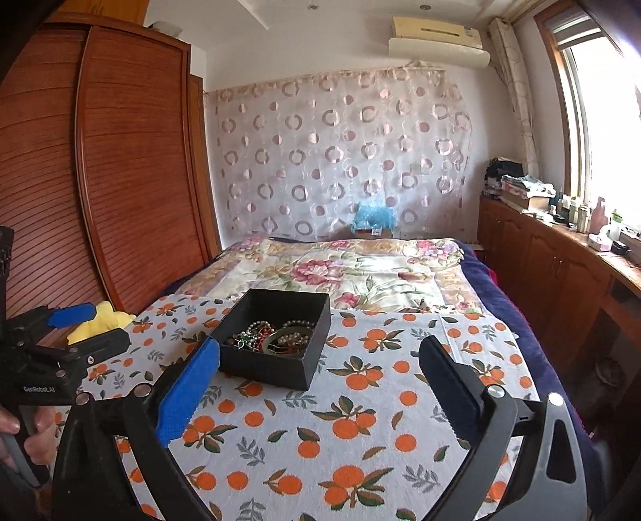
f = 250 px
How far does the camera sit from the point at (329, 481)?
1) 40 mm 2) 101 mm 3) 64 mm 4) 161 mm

4

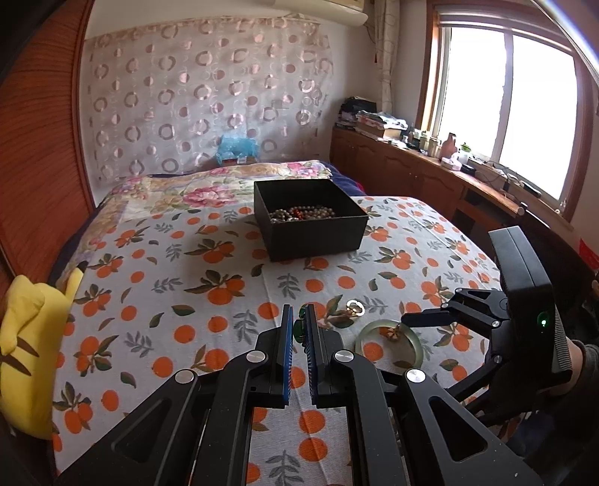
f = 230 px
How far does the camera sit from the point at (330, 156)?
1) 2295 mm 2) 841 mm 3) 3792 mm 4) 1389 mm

1

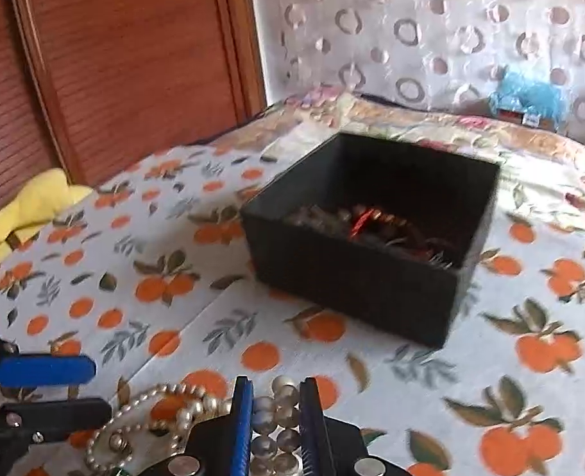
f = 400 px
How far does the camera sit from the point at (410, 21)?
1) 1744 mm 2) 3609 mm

1

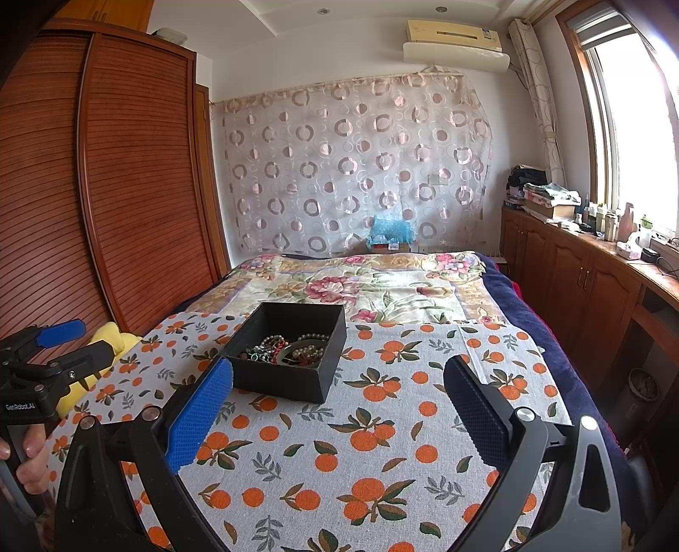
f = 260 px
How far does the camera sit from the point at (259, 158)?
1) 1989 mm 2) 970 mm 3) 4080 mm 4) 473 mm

1

